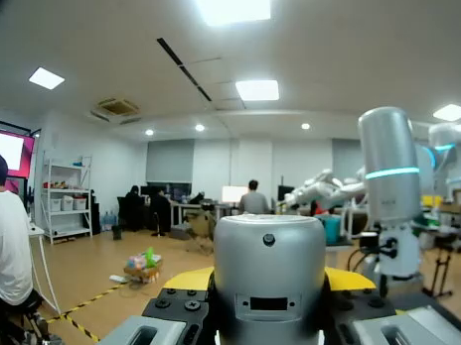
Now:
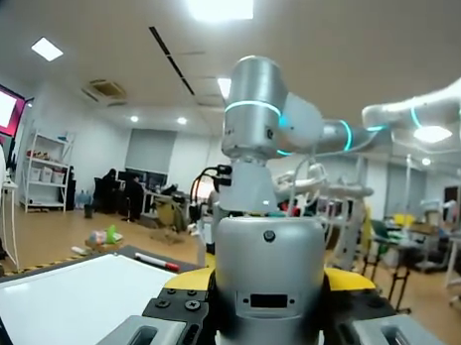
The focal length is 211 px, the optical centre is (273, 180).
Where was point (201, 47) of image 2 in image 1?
[215, 52]
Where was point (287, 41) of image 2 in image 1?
[307, 37]
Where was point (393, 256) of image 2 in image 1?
[425, 238]
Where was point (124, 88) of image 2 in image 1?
[136, 104]
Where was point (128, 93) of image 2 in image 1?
[141, 109]
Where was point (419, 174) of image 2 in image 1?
hidden
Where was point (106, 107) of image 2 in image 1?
[119, 125]
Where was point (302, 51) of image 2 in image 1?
[322, 46]
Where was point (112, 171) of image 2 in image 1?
[134, 187]
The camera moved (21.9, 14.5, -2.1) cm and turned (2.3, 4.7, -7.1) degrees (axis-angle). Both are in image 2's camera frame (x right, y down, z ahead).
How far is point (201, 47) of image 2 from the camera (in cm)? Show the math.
In image 1: (215, 52)
Lens distortion: too large to triangulate
Estimated depth ≈ 203.9 cm
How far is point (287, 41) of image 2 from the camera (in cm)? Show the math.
In image 1: (307, 37)
Lens distortion: too large to triangulate
Estimated depth ≈ 189.4 cm
